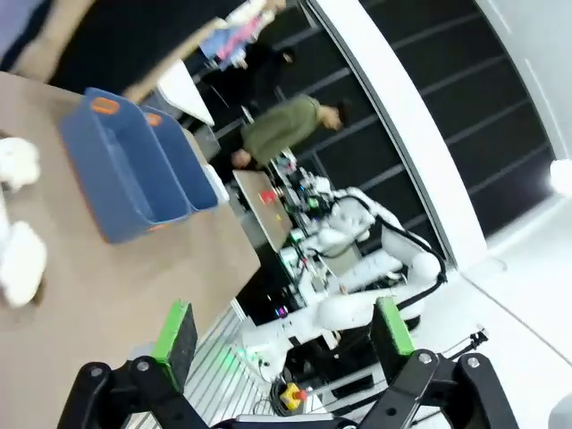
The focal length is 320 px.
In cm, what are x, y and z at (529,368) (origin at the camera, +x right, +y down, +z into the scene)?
(257.3, 157.7, 245.6)

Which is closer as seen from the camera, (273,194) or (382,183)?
(273,194)

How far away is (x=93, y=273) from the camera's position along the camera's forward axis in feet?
1.40

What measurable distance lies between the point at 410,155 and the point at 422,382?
5387mm

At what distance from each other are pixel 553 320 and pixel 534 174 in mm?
3218

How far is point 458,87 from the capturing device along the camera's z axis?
4679 millimetres

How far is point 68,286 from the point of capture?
0.37 m

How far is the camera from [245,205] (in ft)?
7.30

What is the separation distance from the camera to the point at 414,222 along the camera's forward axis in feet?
17.89

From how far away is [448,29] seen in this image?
4.50m

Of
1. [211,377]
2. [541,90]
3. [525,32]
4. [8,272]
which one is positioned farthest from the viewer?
[541,90]

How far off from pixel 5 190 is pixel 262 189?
235.8cm

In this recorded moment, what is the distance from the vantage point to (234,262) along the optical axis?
984 mm

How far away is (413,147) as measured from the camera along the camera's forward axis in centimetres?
495.0

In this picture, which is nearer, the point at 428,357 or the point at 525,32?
the point at 428,357

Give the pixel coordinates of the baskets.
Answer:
(125,165)

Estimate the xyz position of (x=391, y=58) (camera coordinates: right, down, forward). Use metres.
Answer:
(1.762, -2.668, 4.735)

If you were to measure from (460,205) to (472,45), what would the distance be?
9.548 feet
